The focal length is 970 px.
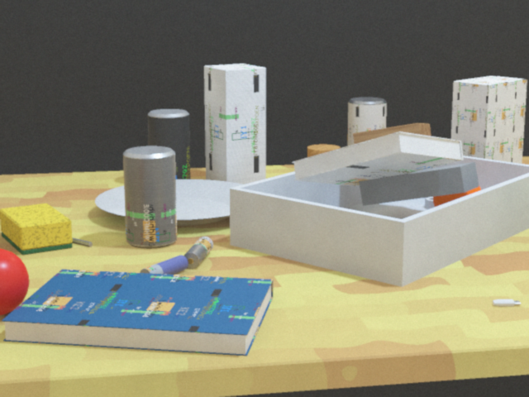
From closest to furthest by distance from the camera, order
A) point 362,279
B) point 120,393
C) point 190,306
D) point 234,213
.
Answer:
point 120,393, point 190,306, point 362,279, point 234,213

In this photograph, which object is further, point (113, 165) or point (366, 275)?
point (113, 165)

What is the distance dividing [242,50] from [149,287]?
2.813 feet

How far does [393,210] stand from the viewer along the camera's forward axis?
1.417 m

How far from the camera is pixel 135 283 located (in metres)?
1.040

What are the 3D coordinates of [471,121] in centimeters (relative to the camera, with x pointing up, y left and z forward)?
(11.4, -31.0, 145.7)

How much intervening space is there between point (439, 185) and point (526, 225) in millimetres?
153

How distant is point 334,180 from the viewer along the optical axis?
129.8cm

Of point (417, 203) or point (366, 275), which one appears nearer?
point (366, 275)

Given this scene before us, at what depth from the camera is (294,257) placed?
46.78 inches

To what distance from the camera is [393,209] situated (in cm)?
142.1

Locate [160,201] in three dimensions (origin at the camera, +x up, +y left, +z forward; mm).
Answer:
(-4, 131, 1225)

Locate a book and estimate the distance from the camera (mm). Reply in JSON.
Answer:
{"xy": [378, 159], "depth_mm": 1175}

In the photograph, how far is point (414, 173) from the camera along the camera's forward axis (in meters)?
1.278

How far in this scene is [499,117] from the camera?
4.783ft

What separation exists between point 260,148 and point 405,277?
51.1 cm

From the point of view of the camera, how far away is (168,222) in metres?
1.238

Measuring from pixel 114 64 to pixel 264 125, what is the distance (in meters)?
0.373
